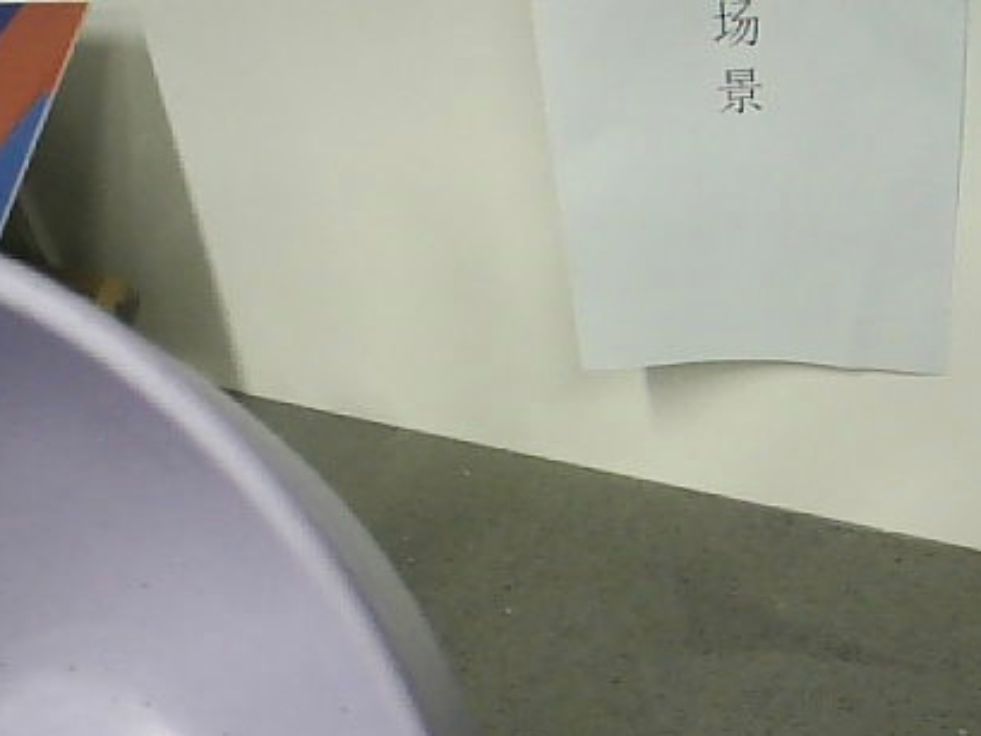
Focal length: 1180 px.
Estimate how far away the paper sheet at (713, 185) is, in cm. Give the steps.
True size ≈ 20.1 cm
Opposite edges: (557, 185), (955, 185)
Size in pixels = 955 - 557 = 398 px
Distance from the camera = focal length × true size / size in pixels = 1180 × 20.1 / 398 = 59.6 cm
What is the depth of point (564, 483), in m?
0.841
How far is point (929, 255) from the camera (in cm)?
60.3
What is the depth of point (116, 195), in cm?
100.8
